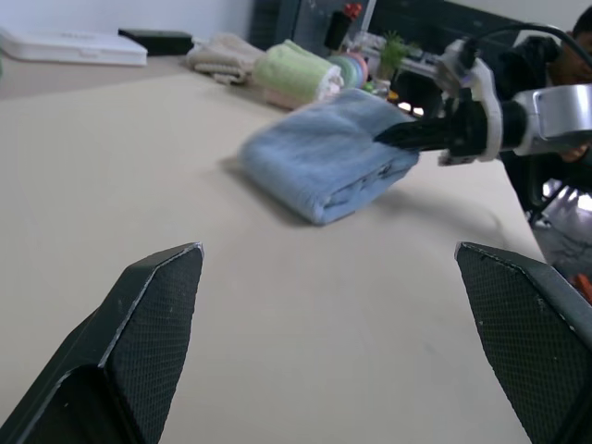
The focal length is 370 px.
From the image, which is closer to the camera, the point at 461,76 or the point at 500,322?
the point at 500,322

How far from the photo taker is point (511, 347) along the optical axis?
76mm

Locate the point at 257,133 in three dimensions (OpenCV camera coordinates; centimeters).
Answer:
(-3.7, -8.6, 34.7)

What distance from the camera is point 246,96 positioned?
0.624 meters

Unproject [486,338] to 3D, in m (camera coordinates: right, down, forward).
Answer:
(0.046, 0.027, 0.087)

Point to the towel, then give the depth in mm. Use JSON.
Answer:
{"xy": [324, 156], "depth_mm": 336}

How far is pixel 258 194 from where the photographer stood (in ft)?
1.117

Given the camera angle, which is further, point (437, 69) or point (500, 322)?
point (437, 69)

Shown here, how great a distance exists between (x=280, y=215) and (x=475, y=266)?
0.236 metres

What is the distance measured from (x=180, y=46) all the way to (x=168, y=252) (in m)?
0.785

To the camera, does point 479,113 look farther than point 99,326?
Yes

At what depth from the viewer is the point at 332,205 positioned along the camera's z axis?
32.2cm

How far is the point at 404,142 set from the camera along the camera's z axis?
35.1 centimetres

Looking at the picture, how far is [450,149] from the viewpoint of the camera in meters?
0.344

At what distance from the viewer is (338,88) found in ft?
2.065

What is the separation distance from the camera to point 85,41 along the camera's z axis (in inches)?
22.21

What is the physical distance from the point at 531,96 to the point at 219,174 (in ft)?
0.973

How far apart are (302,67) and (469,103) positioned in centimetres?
32.6
